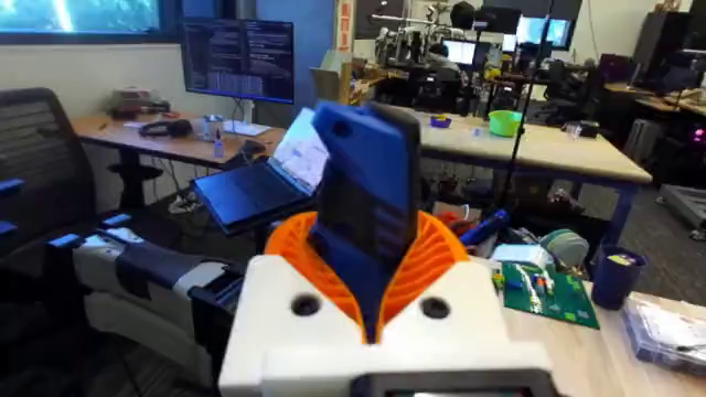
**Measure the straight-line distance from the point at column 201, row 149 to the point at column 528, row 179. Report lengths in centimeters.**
~193.8 cm

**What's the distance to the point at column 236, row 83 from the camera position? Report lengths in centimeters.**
Roughly 196.9 cm from the viewpoint.

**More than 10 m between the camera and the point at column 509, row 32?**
No

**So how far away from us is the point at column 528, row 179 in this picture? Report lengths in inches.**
Somewhere near 100.5 in.

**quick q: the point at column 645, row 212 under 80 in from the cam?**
No

